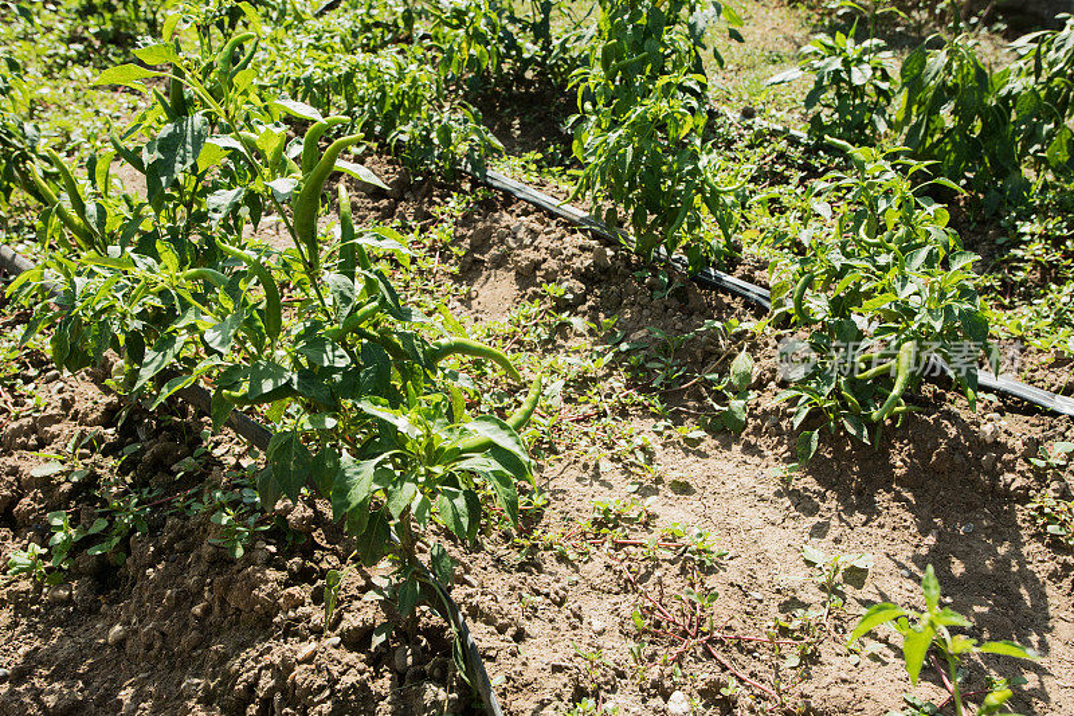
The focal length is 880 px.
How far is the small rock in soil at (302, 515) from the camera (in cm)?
271.5
